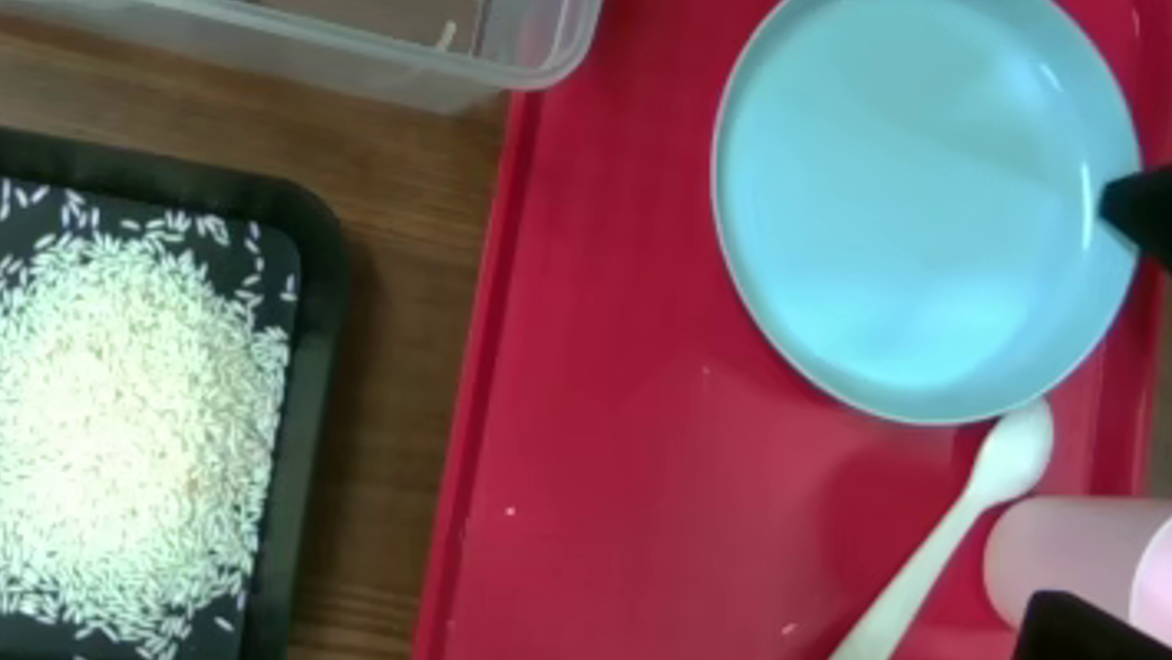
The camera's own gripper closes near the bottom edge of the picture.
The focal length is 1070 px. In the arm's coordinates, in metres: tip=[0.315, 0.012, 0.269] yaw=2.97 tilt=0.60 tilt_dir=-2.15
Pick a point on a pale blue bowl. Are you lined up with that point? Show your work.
Pale blue bowl: pixel (929, 133)
Spot straight below the gripper: (281, 438)
Error right in the picture ≈ 0.259 m
Error up in the picture ≈ 0.121 m
Picture right, in the arm's axes = (cos(yaw), sin(yaw)) = (cos(2.97), sin(2.97)) = (-0.985, 0.171)
Picture up, in the arm's axes = (-sin(yaw), cos(yaw)) = (-0.171, -0.985)
Move = error right · picture right + error up · picture up = 0.259 · (-0.985, 0.171) + 0.121 · (-0.171, -0.985) = (-0.276, -0.075) m
Target = tip + move = (0.315, 0.012) + (-0.276, -0.075) = (0.039, -0.063) m
Length of the move = √((-0.276)² + (-0.075)²) = 0.286 m
Lined up (within 0.02 m)? 0.286 ≥ 0.02, so no
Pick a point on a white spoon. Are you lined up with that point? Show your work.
White spoon: pixel (1015, 450)
Spot straight below the gripper: (281, 438)
Error right in the picture ≈ 0.294 m
Error up in the picture ≈ -0.009 m
Picture right, in the arm's axes = (cos(yaw), sin(yaw)) = (cos(2.97), sin(2.97)) = (-0.985, 0.171)
Picture up, in the arm's axes = (-sin(yaw), cos(yaw)) = (-0.171, -0.985)
Move = error right · picture right + error up · picture up = 0.294 · (-0.985, 0.171) + (-0.009) · (-0.171, -0.985) = (-0.288, 0.059) m
Target = tip + move = (0.315, 0.012) + (-0.288, 0.059) = (0.027, 0.071) m
Length of the move = √((-0.288)² + 0.059²) = 0.294 m
Lined up (within 0.02 m)? 0.294 ≥ 0.02, so no
